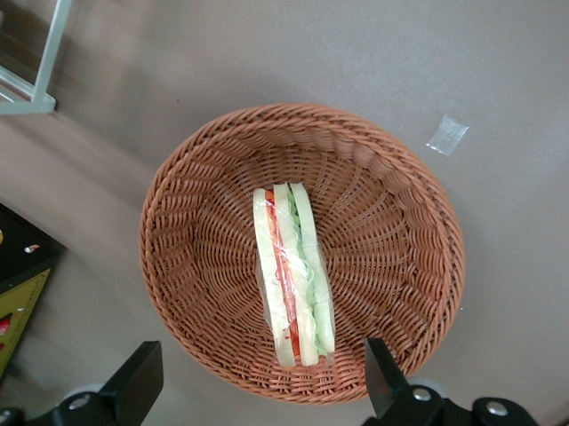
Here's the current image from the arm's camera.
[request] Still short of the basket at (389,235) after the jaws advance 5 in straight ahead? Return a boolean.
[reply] True
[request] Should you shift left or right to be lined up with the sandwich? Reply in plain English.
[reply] Aligning the TCP with the sandwich requires a shift to the right.
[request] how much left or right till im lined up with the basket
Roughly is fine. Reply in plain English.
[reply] The lateral move that lines the hand up with the basket is 4 in to the right.
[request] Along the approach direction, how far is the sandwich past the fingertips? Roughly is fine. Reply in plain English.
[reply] The remaining forward travel before the fingers are even with the sandwich is 4 in.
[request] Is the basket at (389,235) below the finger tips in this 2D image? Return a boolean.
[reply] False.
